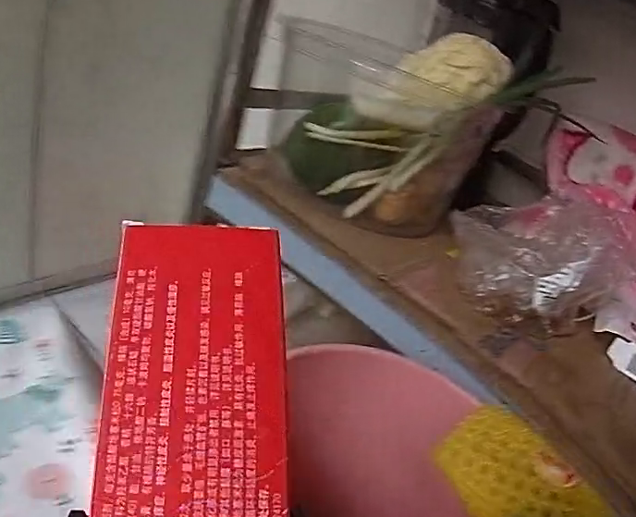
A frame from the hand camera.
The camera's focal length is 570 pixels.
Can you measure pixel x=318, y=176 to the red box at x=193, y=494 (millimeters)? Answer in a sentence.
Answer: The actual distance between pixel x=318, y=176 and the red box at x=193, y=494 is close to 423 mm.
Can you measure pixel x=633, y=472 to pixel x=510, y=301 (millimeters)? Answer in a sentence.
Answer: The actual distance between pixel x=633, y=472 and pixel x=510, y=301 is close to 160 mm.
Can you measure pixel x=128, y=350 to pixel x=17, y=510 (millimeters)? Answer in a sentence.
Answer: The actual distance between pixel x=128, y=350 and pixel x=17, y=510 is close to 172 mm.
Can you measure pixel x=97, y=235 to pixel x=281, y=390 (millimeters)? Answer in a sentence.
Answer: The actual distance between pixel x=97, y=235 and pixel x=281, y=390 is close to 1056 mm.
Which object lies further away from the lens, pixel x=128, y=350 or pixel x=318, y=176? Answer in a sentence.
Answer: Between pixel x=128, y=350 and pixel x=318, y=176, the more distant from the lens is pixel x=318, y=176.
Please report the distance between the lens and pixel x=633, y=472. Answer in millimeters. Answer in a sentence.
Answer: The distance between the lens and pixel x=633, y=472 is 347 mm.
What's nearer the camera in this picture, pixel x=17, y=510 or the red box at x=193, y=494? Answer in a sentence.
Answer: Measured from the camera, the closer of pixel x=17, y=510 and the red box at x=193, y=494 is the red box at x=193, y=494.
